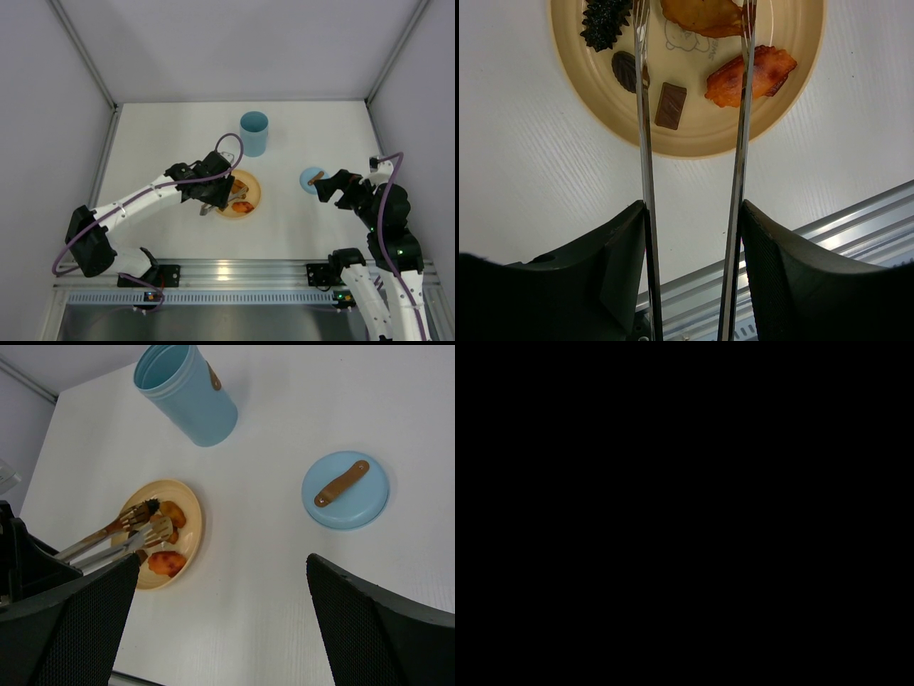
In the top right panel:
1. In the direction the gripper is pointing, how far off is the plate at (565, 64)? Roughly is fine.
11 cm
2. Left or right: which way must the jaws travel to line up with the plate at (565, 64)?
left
